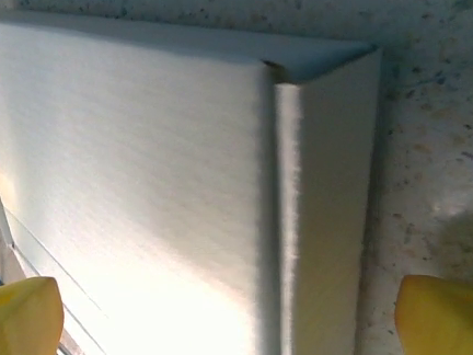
Is 50 mm more than the distance from the fingertips to the paper box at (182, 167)? Reply YES or NO.
YES
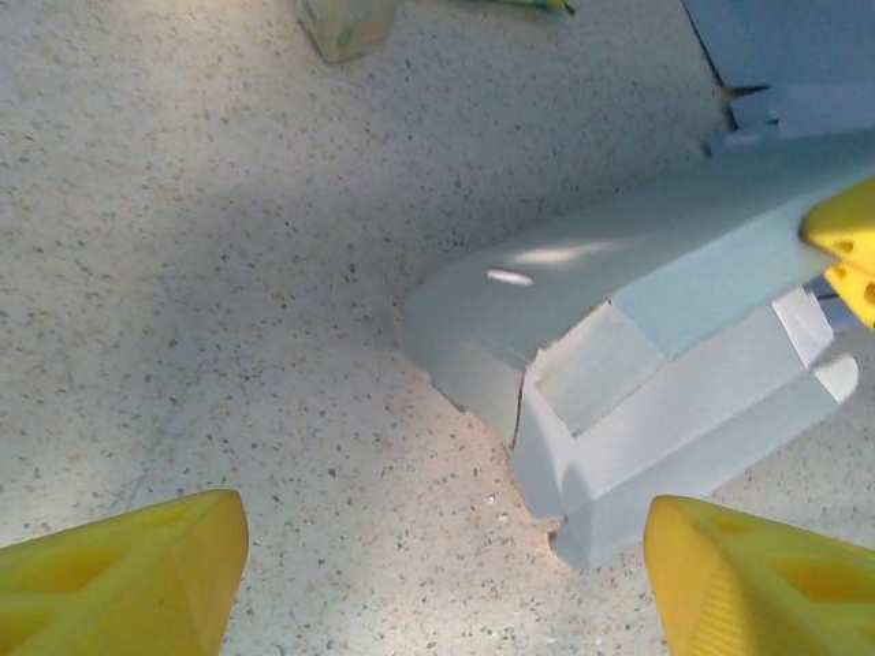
Is 100 mm more than the distance from the fingertips to the small bottle? Reply YES or NO.
NO
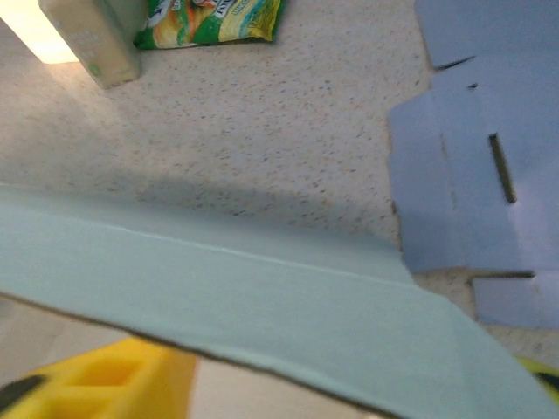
Is 770 mm more than the distance from the fingertips to the bag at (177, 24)? Reply YES or NO.
YES
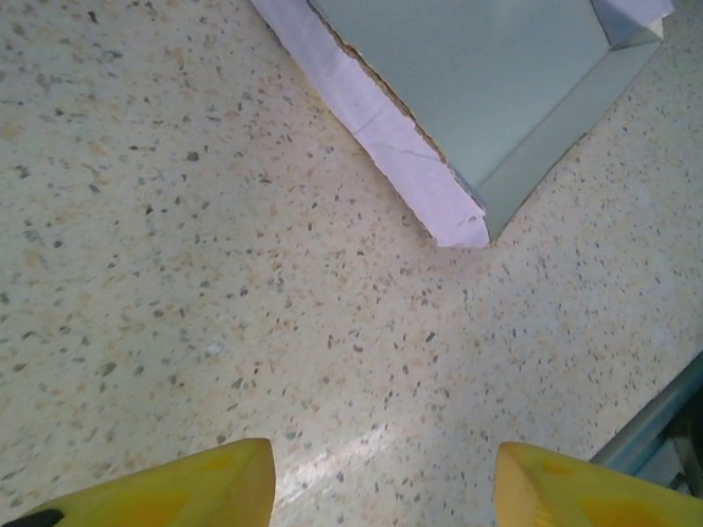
Is 400 mm more than the distance from the fingertips to the paper box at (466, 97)? Reply YES or NO.
YES
